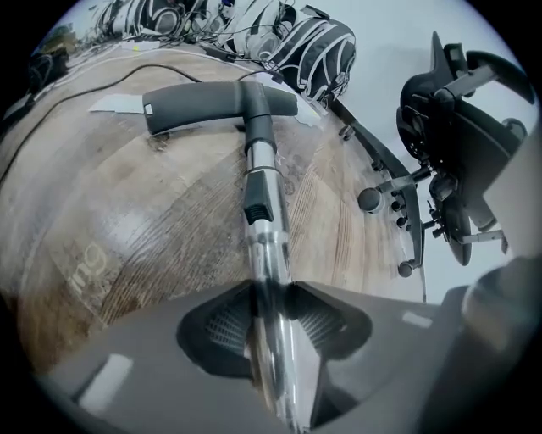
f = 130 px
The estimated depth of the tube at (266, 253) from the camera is ten centimetres.
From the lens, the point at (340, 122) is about sixty-six centimetres away.
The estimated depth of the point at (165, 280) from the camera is eight centimetres.
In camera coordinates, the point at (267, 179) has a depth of eleven centimetres.
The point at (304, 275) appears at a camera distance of fourteen centimetres.
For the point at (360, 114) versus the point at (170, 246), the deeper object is the point at (360, 114).
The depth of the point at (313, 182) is twenty-two centimetres.
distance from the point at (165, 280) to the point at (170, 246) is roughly three centimetres
